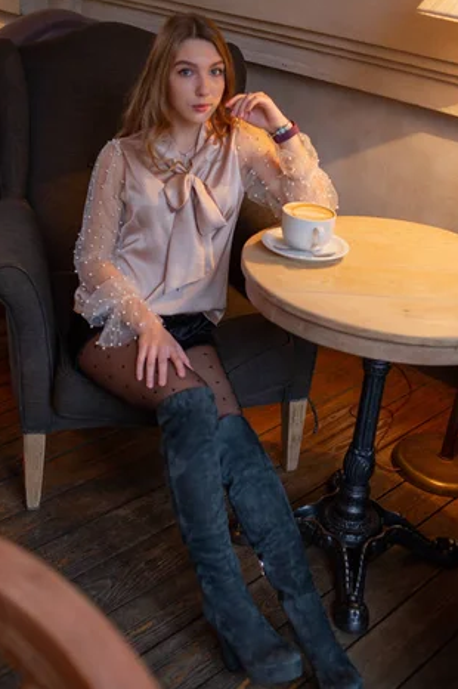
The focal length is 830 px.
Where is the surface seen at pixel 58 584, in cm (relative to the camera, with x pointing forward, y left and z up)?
(46, 9, -13)

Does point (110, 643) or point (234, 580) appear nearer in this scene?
point (110, 643)

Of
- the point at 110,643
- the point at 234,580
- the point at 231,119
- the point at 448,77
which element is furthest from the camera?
the point at 448,77

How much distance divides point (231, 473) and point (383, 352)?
38 centimetres

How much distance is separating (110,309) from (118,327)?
0.04 m

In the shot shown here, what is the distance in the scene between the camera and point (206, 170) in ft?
5.48

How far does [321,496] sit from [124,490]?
17.6 inches

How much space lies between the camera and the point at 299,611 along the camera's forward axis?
4.77 ft

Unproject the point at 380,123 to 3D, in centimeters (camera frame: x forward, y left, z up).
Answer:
(227, -42, 61)

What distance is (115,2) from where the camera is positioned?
9.43 ft

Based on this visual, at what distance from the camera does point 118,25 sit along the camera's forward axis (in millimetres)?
2075

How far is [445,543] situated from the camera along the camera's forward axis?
1.75 m

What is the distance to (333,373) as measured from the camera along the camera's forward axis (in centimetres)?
243

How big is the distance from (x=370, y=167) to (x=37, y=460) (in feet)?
4.05

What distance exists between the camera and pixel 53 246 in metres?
1.97

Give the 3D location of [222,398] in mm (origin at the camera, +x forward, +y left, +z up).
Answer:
(1558, 12, -100)

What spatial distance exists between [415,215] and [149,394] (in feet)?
3.62

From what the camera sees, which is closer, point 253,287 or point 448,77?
point 253,287

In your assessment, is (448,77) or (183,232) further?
(448,77)

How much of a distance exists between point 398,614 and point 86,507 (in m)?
0.69

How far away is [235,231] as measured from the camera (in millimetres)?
1957

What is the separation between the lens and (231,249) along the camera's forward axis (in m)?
1.91

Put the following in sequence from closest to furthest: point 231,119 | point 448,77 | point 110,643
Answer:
point 110,643
point 231,119
point 448,77
